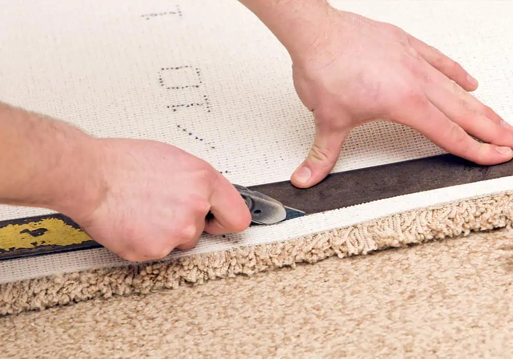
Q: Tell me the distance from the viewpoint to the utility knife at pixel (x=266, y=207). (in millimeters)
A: 532 mm
